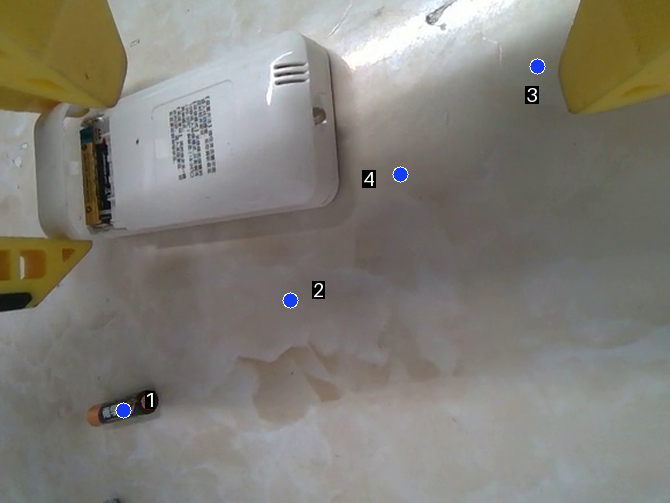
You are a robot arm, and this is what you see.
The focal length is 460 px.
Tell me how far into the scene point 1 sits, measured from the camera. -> Estimated at 7.9 inches.
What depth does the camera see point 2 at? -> I'd estimate 6.3 inches.
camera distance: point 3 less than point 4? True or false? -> true
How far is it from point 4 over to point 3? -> 1.8 inches
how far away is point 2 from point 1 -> 4.0 inches
